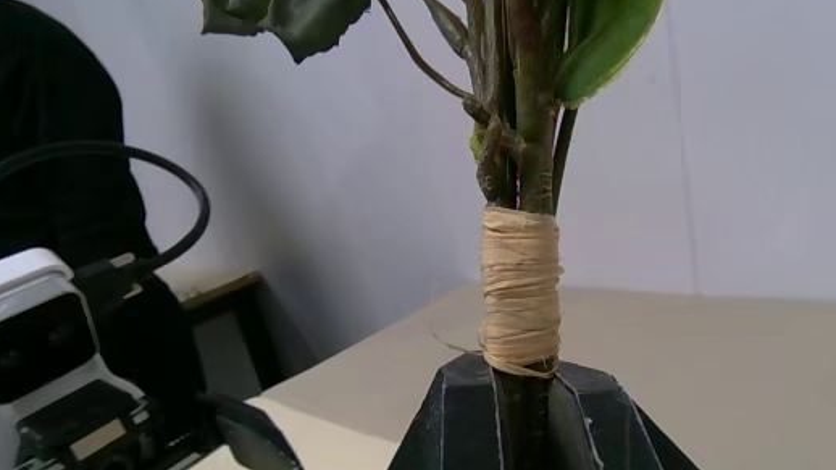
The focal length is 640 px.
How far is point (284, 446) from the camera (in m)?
0.268
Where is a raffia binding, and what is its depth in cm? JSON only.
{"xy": [518, 288], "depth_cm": 9.0}
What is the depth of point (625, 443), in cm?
7.1
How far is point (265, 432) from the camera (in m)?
0.272
